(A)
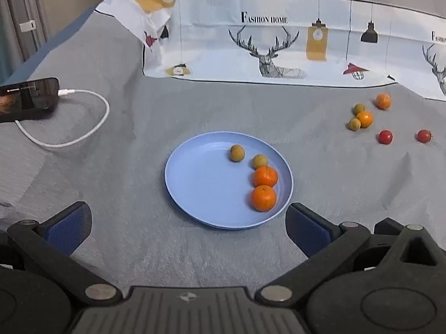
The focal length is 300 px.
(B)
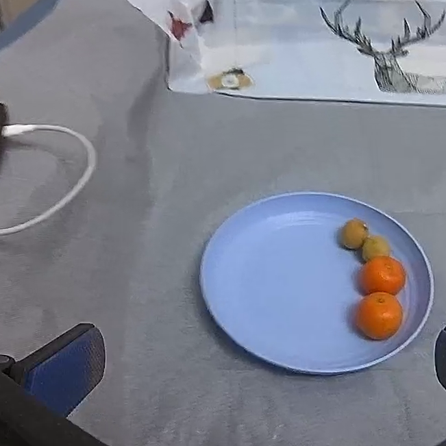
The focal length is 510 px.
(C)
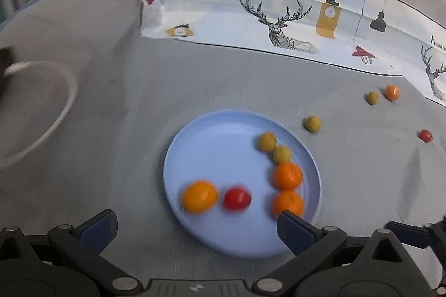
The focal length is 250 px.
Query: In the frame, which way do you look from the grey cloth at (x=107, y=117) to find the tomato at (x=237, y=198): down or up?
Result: down
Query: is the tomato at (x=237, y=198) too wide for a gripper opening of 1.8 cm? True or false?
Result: true
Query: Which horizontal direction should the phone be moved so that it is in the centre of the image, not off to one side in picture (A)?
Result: right
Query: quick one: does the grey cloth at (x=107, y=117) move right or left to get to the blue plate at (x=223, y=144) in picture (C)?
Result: right
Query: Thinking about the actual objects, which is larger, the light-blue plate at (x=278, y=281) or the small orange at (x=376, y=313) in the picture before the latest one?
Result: the light-blue plate
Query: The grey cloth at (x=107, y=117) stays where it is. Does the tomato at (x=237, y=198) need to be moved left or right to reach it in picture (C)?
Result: left
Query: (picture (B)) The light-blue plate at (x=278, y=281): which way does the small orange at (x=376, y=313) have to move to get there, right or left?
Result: left
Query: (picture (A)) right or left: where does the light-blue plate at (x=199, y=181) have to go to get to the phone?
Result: left
